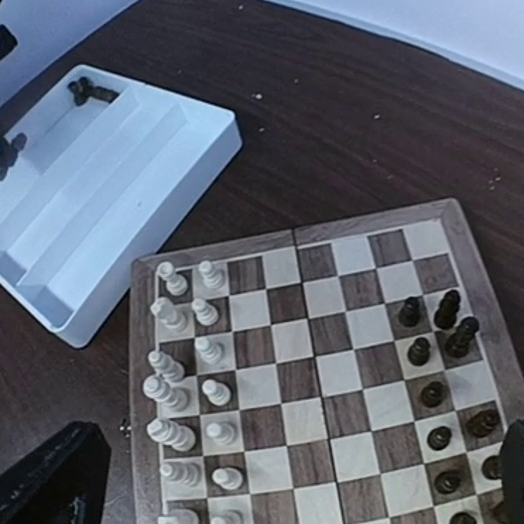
To be level with the smooth white plastic tray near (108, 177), the gripper must still advance 36.2 cm.
Aligning the TCP with the board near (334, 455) requires a shift to the right.
Projected onto the approach axis, the distance from the fingertips to the board comes to 13.4 cm.
I need to move sideways to line up with the smooth white plastic tray, and the move is 19.2 cm to the left.
In this image, the dark pawn near (447, 317) sits on the gripper's right.
